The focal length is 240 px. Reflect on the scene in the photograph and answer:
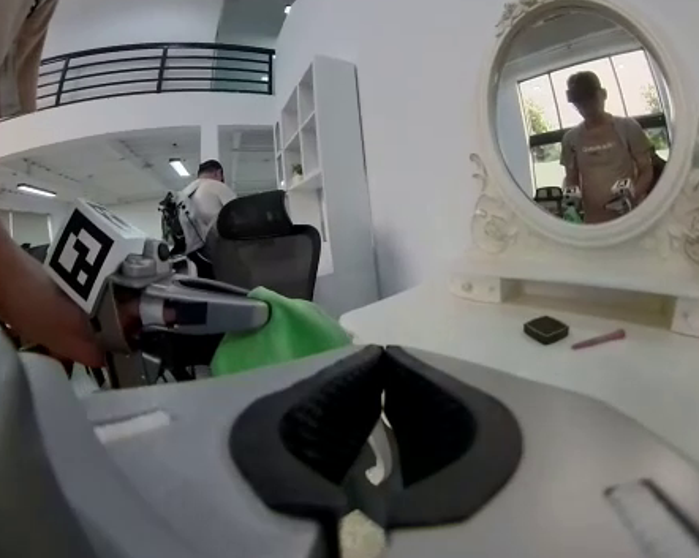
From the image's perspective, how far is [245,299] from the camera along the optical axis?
212 mm

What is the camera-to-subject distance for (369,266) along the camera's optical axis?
1.30 metres

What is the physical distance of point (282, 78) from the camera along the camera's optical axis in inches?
87.07

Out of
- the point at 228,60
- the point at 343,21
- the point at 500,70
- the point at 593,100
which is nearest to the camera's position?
the point at 593,100

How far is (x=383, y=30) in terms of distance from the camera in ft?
2.38

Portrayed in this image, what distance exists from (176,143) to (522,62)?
13.068 feet

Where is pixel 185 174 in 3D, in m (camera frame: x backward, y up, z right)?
(-3.771, 1.762, -3.109)

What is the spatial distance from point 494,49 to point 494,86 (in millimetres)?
111

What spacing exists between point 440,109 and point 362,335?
2.524ft

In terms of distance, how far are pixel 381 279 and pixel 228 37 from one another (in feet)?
13.40

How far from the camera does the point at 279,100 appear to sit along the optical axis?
2.45 metres

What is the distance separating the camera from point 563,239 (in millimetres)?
434

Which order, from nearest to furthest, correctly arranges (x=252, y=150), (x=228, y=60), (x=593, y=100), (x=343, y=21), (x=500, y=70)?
(x=593, y=100)
(x=500, y=70)
(x=343, y=21)
(x=228, y=60)
(x=252, y=150)

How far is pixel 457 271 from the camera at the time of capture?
62.5 cm

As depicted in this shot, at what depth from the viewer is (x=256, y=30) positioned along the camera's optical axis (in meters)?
2.34

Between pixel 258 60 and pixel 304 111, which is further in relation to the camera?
pixel 258 60

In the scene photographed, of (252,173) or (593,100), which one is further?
(252,173)

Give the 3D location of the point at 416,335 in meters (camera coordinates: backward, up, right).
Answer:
(-0.511, -0.128, 0.143)

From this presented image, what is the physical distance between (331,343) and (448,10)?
1038 mm

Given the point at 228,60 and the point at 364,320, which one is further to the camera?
the point at 228,60

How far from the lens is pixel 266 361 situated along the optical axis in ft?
0.69

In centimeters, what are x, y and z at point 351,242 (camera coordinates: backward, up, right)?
(-122.8, 18.8, 1.0)

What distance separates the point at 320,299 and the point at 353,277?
208 millimetres
